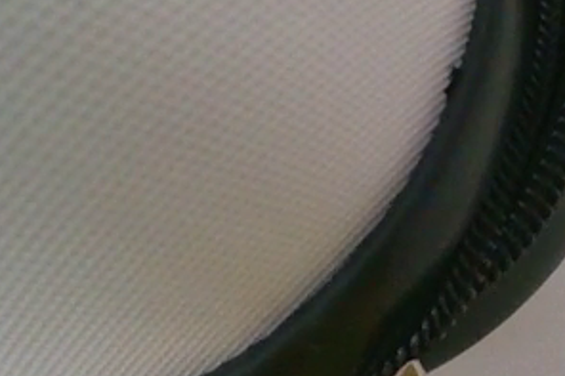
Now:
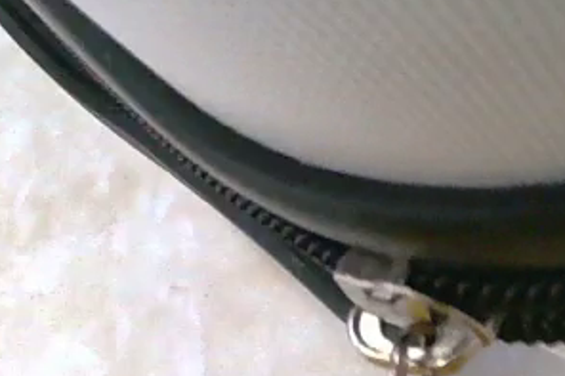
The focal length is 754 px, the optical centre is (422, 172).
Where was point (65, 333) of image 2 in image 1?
out of view
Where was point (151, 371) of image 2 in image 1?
out of view
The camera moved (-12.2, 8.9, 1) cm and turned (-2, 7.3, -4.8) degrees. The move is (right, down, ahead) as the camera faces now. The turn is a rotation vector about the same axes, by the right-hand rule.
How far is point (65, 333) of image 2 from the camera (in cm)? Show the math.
Same point in image 1: out of view, so can't triangulate
Depth ≈ 20.8 cm
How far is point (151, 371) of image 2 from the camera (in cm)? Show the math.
Same point in image 1: out of view, so can't triangulate
Depth ≈ 19.4 cm
